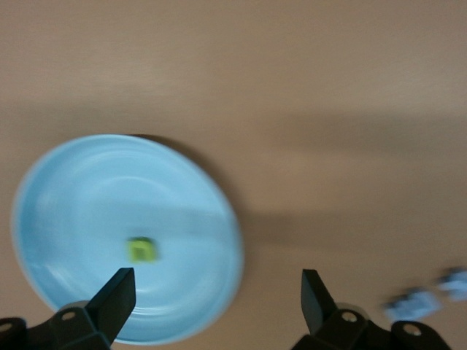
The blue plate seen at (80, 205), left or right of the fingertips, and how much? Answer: 13.4 centimeters left.
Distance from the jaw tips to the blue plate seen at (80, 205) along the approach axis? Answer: 9.9 centimeters.
